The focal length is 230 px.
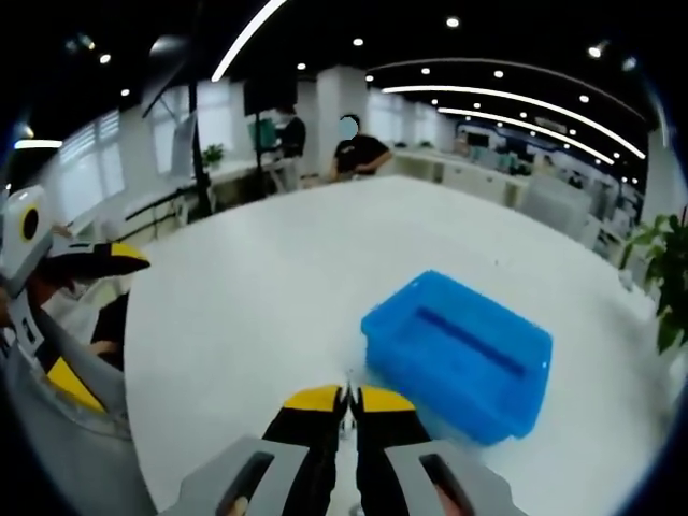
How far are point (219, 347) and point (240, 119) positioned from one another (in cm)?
427.5

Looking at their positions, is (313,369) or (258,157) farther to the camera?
(258,157)

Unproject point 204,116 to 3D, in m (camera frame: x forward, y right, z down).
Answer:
(2.600, -2.404, -2.652)

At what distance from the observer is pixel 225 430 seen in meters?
0.144

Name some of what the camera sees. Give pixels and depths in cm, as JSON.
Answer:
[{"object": "blue container", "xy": [459, 353], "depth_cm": 21.5}]

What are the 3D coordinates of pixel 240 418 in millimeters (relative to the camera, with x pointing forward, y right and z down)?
(157, -95, 130)

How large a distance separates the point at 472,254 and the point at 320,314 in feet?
1.047

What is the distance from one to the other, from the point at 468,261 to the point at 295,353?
33.5 centimetres

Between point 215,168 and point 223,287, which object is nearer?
point 223,287

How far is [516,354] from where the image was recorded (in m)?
0.187

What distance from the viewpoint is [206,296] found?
296mm

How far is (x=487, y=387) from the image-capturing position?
6.90 inches

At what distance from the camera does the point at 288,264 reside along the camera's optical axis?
14.41 inches

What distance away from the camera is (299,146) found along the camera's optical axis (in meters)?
2.132

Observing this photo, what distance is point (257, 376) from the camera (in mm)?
197

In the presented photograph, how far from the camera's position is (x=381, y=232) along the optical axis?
1.546ft

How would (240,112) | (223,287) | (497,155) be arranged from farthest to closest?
(497,155)
(240,112)
(223,287)

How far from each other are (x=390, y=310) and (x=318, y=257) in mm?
203
